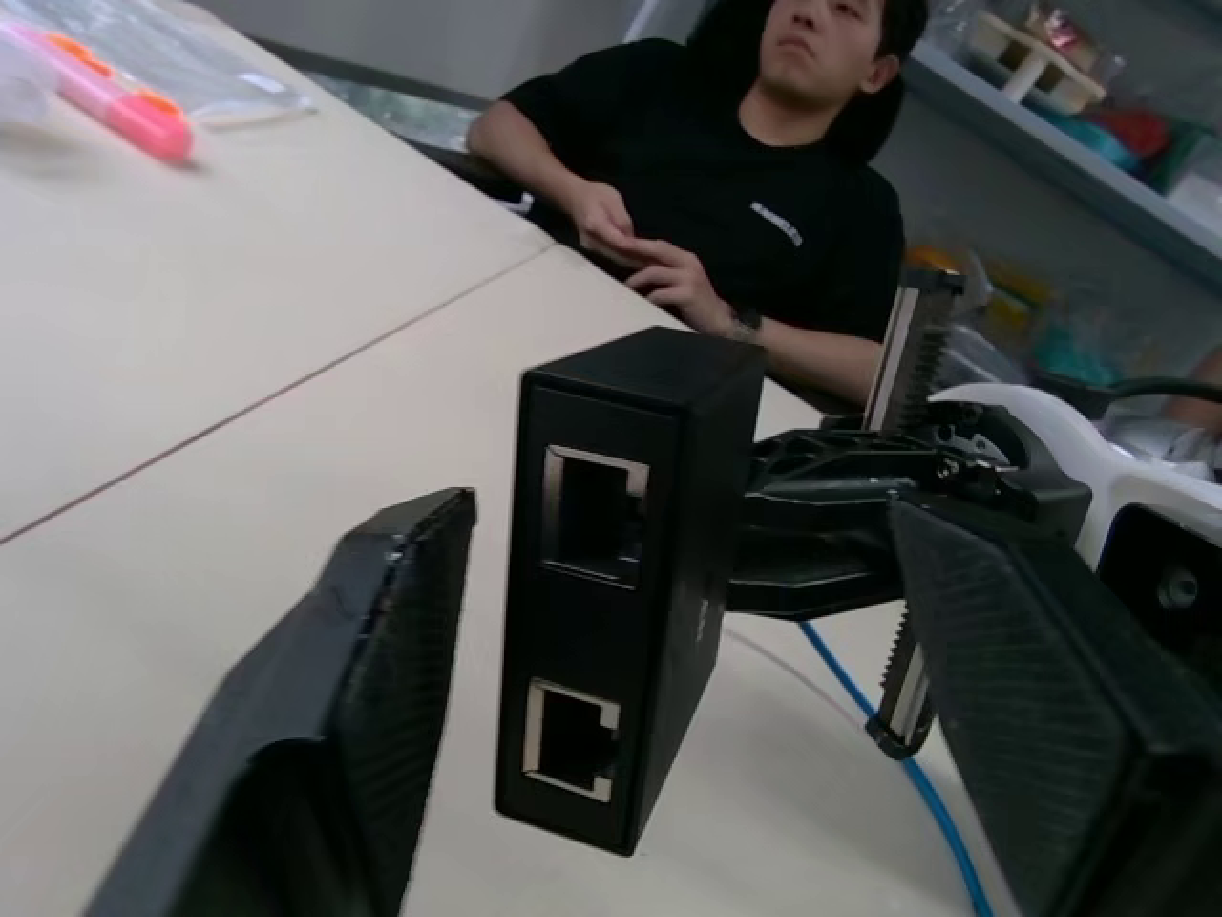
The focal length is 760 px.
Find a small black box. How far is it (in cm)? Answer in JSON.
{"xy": [638, 425], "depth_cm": 8.6}
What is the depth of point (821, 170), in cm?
97.7
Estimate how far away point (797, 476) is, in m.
0.133
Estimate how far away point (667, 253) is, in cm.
85.1
